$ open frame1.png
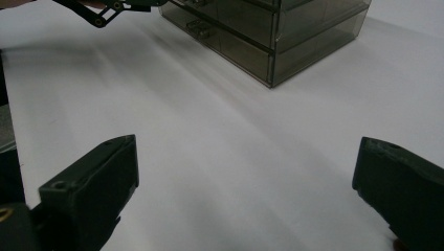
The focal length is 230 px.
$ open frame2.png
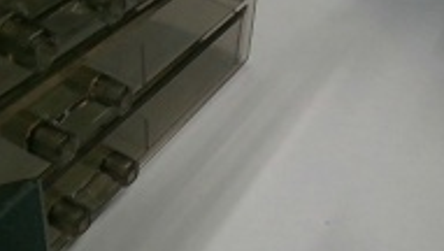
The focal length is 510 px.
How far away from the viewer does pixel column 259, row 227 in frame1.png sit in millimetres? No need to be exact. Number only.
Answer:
134
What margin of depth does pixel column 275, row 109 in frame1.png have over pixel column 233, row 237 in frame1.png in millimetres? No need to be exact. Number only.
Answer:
63
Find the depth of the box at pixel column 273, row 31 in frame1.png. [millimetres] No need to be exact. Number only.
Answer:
172
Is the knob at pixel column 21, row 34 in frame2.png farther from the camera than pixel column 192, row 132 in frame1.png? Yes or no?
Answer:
No
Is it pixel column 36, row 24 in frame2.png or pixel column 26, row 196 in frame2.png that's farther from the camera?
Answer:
pixel column 36, row 24 in frame2.png
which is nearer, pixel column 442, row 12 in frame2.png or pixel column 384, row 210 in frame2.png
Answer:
pixel column 384, row 210 in frame2.png
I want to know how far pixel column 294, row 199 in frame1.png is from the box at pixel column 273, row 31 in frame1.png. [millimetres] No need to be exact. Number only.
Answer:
121
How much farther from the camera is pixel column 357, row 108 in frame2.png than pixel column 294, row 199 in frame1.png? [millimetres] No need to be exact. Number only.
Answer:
107
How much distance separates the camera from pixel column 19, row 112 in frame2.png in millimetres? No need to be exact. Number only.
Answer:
135
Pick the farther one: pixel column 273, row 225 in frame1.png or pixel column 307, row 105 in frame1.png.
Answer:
pixel column 307, row 105 in frame1.png
